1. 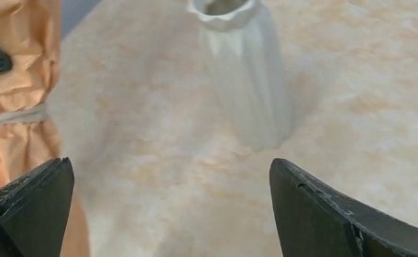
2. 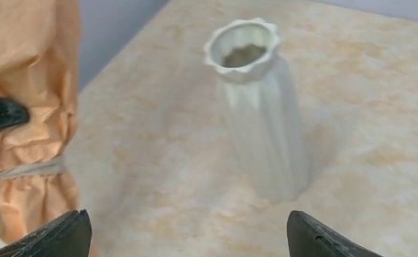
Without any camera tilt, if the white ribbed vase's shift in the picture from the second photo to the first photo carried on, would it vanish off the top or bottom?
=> top
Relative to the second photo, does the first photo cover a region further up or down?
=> down
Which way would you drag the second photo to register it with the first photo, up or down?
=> up
